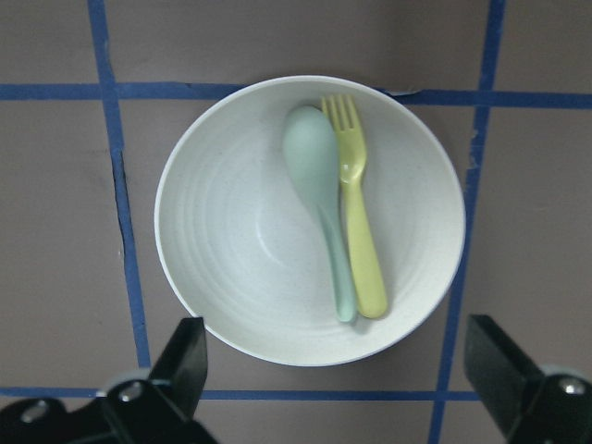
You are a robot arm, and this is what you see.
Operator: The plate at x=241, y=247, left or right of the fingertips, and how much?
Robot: 59 millimetres to the left
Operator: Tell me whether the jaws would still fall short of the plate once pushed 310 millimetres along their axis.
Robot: no
